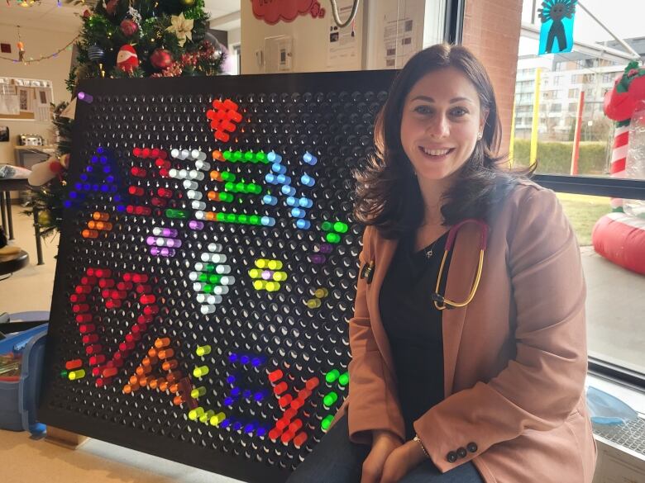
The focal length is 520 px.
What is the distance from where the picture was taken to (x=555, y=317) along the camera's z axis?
84 cm

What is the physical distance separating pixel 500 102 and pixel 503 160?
1848 mm

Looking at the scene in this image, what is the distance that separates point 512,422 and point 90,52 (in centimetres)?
192

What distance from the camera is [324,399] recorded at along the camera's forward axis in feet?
4.41

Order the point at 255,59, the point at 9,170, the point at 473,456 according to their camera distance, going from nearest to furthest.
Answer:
the point at 473,456, the point at 255,59, the point at 9,170

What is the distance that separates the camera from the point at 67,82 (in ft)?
7.13

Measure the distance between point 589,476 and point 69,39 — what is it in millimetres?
9097

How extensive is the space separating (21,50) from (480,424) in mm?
6878

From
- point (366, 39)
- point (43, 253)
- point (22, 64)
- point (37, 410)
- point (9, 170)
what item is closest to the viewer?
point (37, 410)

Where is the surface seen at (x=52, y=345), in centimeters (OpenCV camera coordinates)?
(-90, 35, 171)

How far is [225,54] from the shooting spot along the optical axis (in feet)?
7.52

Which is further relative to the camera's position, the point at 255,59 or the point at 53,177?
the point at 255,59

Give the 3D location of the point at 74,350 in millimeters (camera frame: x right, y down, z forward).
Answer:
(-812, 357, 1684)

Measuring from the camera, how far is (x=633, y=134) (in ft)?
7.83

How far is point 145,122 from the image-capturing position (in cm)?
158

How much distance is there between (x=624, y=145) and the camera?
2400mm

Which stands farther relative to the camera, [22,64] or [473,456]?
[22,64]

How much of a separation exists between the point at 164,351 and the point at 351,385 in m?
0.69

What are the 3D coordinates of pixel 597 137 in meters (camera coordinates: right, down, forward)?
(1.36, -0.51, 2.54)

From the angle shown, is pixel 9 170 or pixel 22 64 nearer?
pixel 9 170

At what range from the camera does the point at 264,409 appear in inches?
56.6

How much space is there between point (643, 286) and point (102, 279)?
9.95 feet

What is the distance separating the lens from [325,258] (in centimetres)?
136
